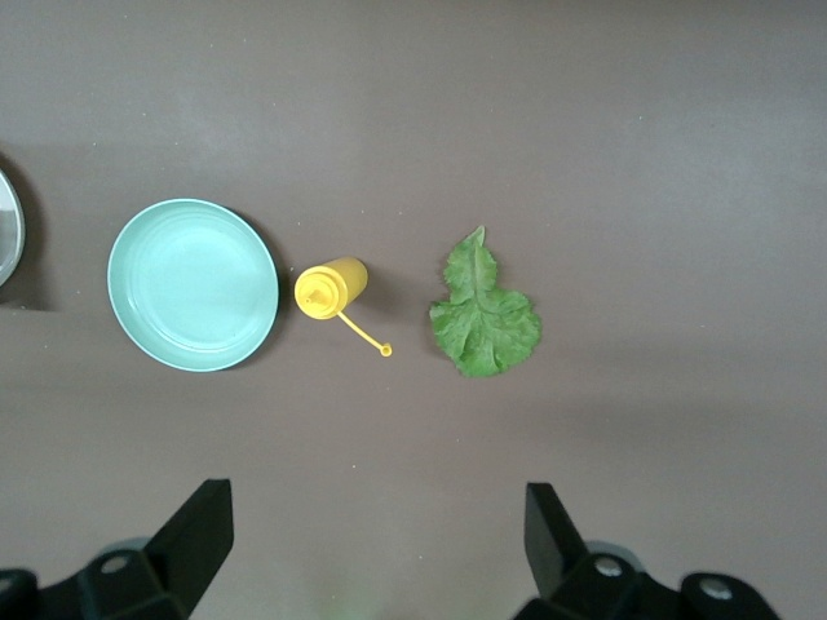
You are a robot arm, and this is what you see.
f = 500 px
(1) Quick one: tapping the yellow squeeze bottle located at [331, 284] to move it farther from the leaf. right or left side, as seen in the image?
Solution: right
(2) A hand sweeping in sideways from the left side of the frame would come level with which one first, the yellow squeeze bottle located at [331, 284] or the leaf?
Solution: the yellow squeeze bottle
